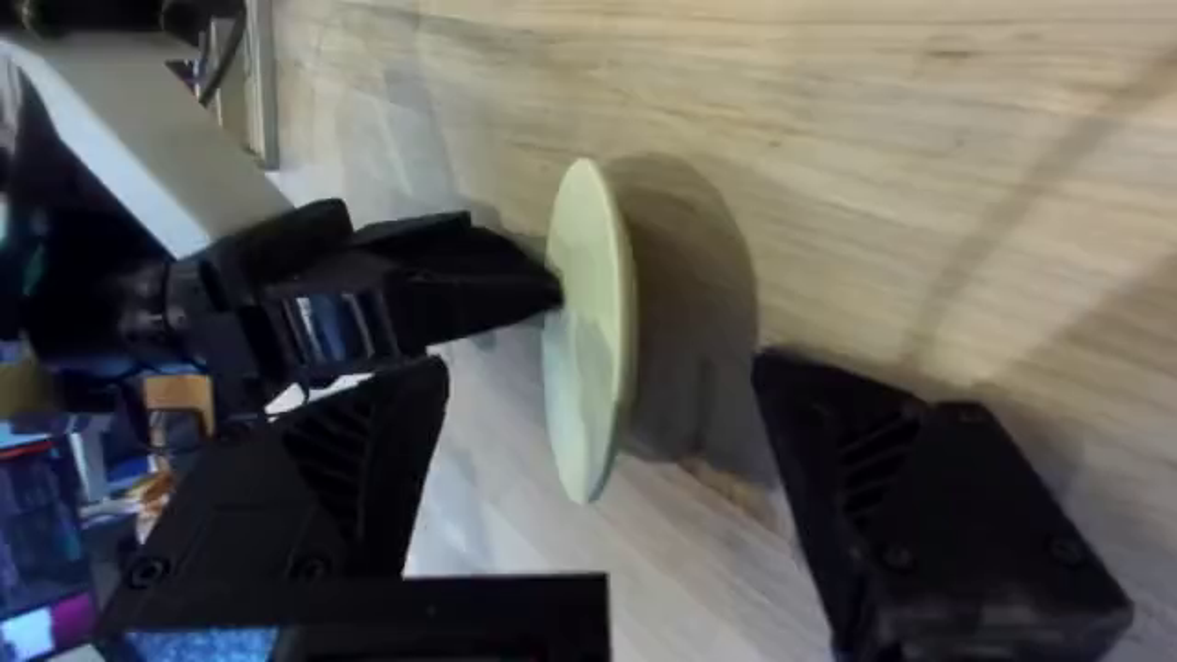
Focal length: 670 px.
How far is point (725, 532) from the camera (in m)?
0.23
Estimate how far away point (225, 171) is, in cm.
27.5
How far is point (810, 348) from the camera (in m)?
0.20
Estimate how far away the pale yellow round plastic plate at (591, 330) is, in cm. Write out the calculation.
Actual size ≈ 10.3 cm
Edge pixels: (589, 160), (589, 501)
Apparent size = 501 - 160 = 341 px
Distance = focal length * actual size / apparent size = 670 * 10.3 / 341 = 20.2 cm
